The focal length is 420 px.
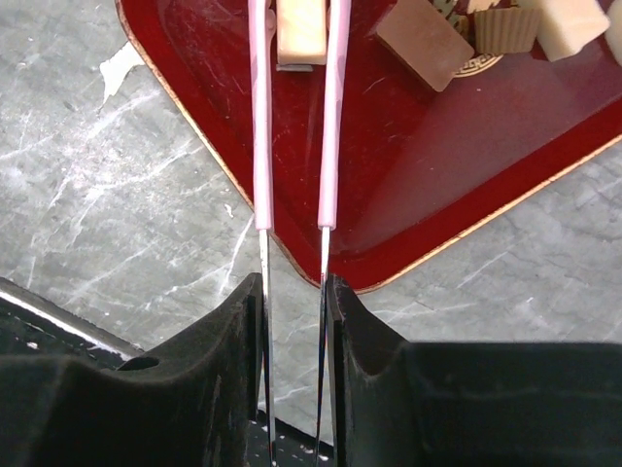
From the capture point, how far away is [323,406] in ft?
0.78

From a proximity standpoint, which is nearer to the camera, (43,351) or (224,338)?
(224,338)

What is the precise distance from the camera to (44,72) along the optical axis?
17.6 cm

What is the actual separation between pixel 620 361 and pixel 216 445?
6.2cm

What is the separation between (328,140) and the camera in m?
0.14

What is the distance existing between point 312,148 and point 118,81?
8.8 cm

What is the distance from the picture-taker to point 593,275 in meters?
0.22

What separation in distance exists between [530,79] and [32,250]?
24.4 centimetres

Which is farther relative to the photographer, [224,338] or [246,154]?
[246,154]

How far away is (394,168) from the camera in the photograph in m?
0.20

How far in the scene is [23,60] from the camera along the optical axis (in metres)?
0.17

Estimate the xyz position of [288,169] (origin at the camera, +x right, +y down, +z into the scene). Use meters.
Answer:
(-0.010, -0.029, 0.193)

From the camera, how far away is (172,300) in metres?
0.21

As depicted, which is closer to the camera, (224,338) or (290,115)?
(224,338)

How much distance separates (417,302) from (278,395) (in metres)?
0.09

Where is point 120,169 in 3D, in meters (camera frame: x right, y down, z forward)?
(-0.086, -0.029, 0.191)

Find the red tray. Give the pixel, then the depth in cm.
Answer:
(439,185), 20.0 cm

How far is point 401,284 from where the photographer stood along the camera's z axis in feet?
0.71
